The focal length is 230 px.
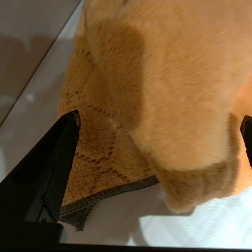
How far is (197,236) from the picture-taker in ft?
0.52

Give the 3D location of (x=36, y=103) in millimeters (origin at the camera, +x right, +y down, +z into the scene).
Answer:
(-61, -15, 160)

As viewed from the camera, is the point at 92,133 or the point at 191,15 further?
the point at 92,133

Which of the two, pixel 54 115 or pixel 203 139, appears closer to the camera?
pixel 203 139

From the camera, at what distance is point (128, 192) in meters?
0.16

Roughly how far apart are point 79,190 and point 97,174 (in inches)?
0.62

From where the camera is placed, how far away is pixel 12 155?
16.3 cm

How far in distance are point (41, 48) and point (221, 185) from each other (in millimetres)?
140

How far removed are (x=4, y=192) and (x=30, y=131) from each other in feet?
0.32

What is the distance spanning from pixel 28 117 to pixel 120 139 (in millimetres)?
71

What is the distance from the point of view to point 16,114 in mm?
161

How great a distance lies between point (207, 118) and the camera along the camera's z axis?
102 millimetres

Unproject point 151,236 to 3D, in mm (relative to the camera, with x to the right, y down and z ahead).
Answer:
(19, 79, 160)

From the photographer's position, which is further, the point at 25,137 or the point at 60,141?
the point at 25,137

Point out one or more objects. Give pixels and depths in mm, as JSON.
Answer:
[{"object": "cloth", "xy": [167, 90], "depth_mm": 98}]

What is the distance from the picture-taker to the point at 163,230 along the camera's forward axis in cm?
16.0

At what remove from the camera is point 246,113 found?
5.07 inches

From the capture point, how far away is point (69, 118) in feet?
0.34
